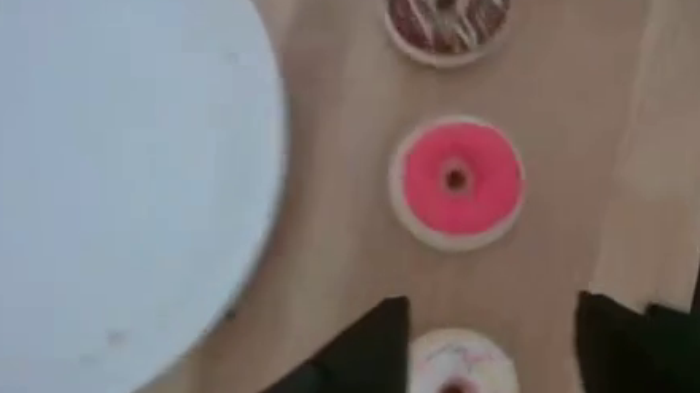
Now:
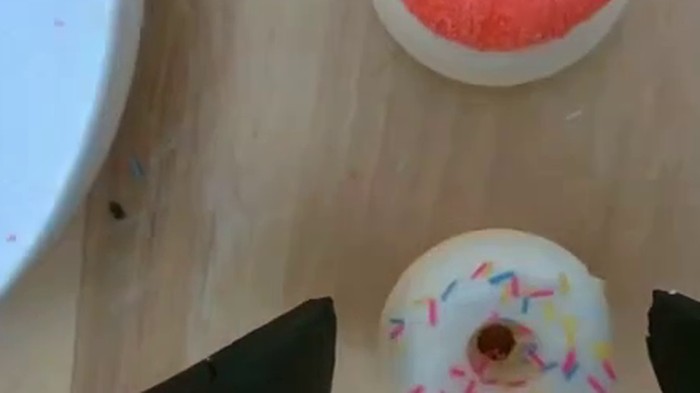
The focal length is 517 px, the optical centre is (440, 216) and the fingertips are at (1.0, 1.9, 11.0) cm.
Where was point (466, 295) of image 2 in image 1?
[438, 359]
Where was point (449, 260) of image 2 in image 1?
[430, 341]
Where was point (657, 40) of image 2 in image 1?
[538, 228]
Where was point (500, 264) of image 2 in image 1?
[456, 344]
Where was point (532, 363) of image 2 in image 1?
out of view
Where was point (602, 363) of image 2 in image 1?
out of view
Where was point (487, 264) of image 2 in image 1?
[449, 344]
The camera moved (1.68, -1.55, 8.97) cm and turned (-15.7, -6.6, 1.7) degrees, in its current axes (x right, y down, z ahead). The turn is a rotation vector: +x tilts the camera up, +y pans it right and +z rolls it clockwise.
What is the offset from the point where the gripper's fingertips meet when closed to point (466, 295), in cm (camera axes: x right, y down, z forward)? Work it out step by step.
In image 1: (438, 359)
Lens distortion: small
Without the rotation = (438, 359) rotated by (15.7, 6.6, -1.7) degrees = (499, 213)
Shift in y = 213 − 295 = -82 px
Pixels from centre = 213 − 216 = -3 px
Depth = (focal length × move down − pixels from centre × move ahead) / shift = (517 × (-1.55) − (-3) × 8.97) / (-82) = (-801.35 − (-26.91)) / (-82) = -774.44 / (-82) = 9.4 cm
Right of the camera = (x − centre x) × depth / focal length = (466 − 440) × 9.4 / 517 = 0.5 cm
Down from the camera = (y − centre y) × depth / focal length = (295 − 216) × 9.4 / 517 = 1.4 cm
Offset = (right, down, depth) − fingertips = (0.5, 1.4, 9.4) − (1.0, 1.9, 11.0) = (-0.5, -0.5, -1.6) cm
Is that point where the fingertips would close? yes
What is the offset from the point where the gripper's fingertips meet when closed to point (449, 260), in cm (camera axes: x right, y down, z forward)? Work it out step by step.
In image 1: (430, 341)
Lens distortion: small
Without the rotation = (430, 341) rotated by (15.7, 6.6, -1.7) degrees = (491, 196)
Shift in y = 196 − 260 = -64 px
Pixels from centre = 196 − 216 = -20 px
Depth = (focal length × move down − pixels from centre × move ahead) / shift = (517 × (-1.55) − (-20) × 8.97) / (-64) = (-801.35 − (-179.4)) / (-64) = -621.95 / (-64) = 9.7 cm
Right of the camera = (x − centre x) × depth / focal length = (449 − 440) × 9.7 / 517 = 0.2 cm
Down from the camera = (y − centre y) × depth / focal length = (260 − 216) × 9.7 / 517 = 0.8 cm
Offset = (right, down, depth) − fingertips = (0.2, 0.8, 9.7) − (1.0, 1.9, 11.0) = (-0.8, -1.1, -1.3) cm
Is that point where the fingertips would close? maybe
